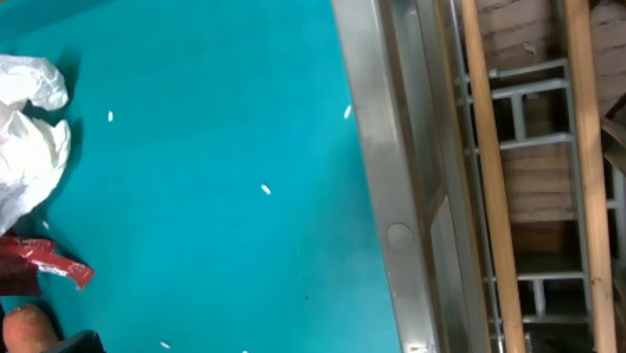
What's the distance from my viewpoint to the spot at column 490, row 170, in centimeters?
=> 15.9cm
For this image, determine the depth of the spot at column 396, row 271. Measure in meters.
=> 0.098m
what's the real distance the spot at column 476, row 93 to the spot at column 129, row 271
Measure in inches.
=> 8.8in
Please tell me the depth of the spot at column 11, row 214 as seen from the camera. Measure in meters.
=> 0.261m
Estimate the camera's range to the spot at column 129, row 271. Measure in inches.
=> 10.8in
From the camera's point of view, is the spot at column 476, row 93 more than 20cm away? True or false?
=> False
